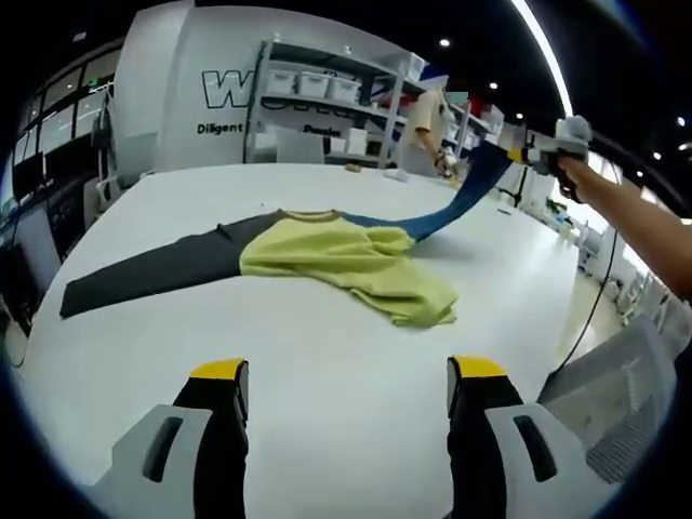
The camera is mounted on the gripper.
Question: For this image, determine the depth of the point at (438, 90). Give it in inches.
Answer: 50.5in

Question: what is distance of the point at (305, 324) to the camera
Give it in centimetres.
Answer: 22.8cm

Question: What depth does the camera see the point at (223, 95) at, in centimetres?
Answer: 168.7cm

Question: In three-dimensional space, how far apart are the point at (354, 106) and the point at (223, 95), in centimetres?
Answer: 142.3cm

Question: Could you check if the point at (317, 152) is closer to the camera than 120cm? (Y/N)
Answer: N

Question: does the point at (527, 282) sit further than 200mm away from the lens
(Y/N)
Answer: Y

